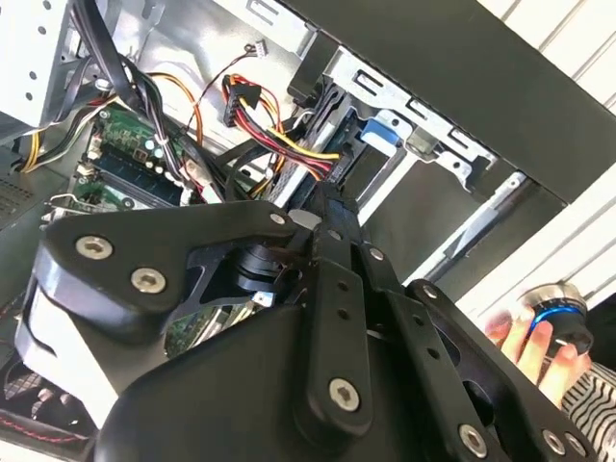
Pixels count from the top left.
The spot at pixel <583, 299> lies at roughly 41.7 cm from the camera.
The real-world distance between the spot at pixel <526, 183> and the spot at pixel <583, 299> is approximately 34.2 cm.
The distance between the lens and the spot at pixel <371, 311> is 10.8 cm.
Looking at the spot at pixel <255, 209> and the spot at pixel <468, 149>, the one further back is the spot at pixel <468, 149>.
